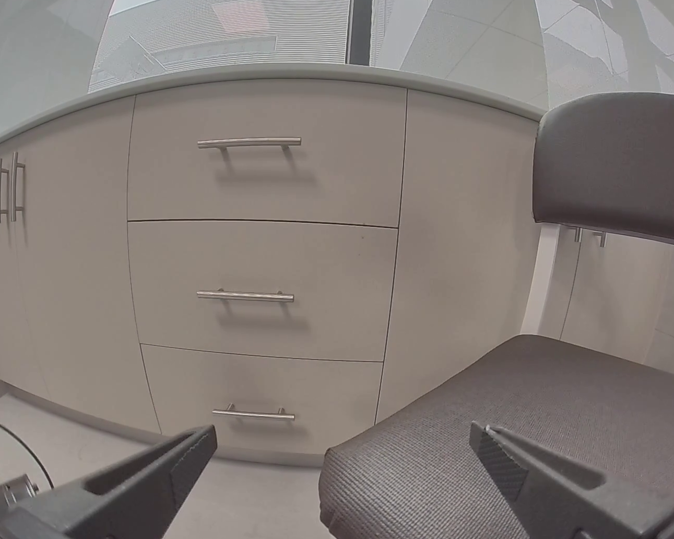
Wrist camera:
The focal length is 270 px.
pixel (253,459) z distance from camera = 21.4 inches
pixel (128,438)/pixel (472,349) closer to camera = pixel (472,349)
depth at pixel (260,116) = 14.5 inches
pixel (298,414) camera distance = 18.0 inches
